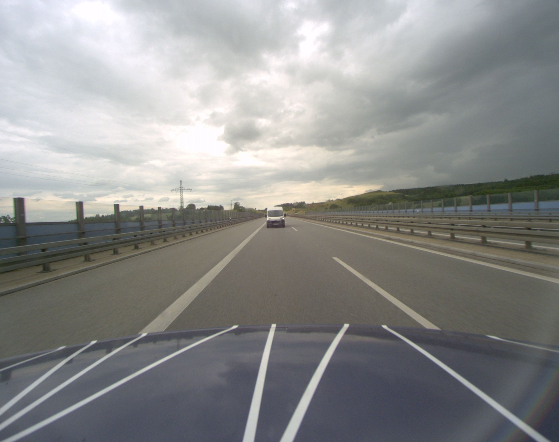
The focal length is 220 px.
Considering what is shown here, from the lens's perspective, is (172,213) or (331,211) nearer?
(172,213)

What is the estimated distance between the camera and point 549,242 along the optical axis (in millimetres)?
5955

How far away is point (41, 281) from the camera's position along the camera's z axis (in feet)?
18.4

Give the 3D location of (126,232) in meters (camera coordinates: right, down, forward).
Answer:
(-8.09, 0.61, 11.16)

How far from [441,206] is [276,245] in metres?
28.8

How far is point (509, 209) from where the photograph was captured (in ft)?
68.4

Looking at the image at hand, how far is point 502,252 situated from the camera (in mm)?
7084

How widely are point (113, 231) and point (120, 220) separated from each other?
2.62ft

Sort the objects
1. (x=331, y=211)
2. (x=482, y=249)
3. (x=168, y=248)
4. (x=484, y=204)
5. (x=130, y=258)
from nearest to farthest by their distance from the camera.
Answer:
(x=482, y=249)
(x=130, y=258)
(x=168, y=248)
(x=484, y=204)
(x=331, y=211)

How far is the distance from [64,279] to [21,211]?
9.19 ft

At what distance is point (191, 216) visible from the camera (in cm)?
2022

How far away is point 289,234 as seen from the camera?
55.8 feet

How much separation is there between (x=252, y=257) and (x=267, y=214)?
16.3m

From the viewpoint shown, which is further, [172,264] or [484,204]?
[484,204]

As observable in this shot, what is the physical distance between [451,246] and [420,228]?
7.86ft

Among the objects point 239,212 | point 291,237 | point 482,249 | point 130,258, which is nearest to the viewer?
point 482,249

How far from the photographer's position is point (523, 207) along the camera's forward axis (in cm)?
1992

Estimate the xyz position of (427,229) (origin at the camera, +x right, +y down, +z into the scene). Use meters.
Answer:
(6.90, 0.40, 10.27)

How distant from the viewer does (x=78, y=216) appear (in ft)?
27.0

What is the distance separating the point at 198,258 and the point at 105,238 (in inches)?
195

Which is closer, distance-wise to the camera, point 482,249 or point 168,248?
point 482,249

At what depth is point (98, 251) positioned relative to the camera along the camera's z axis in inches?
299

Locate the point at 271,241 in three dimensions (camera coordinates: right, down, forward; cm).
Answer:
(-52, 122, 1311)
